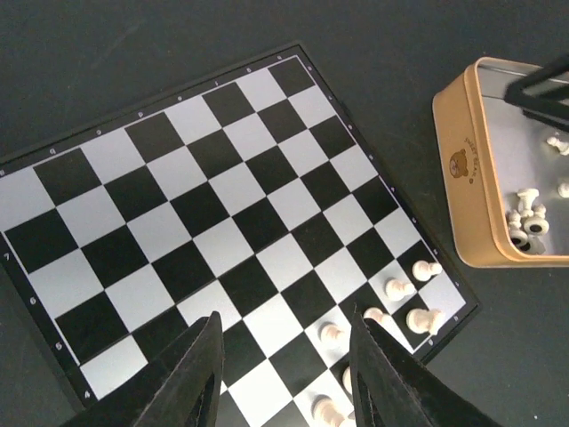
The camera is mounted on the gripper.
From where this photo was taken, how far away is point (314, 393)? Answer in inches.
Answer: 9.3 inches
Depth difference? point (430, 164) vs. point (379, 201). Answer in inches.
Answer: 1.7 inches
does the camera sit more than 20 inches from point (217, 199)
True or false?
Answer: False
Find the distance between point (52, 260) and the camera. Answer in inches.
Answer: 8.5 inches
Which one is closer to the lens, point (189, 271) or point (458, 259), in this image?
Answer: Point (189, 271)
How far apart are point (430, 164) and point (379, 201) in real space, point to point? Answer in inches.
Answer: 3.3 inches
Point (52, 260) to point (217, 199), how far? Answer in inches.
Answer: 4.4 inches
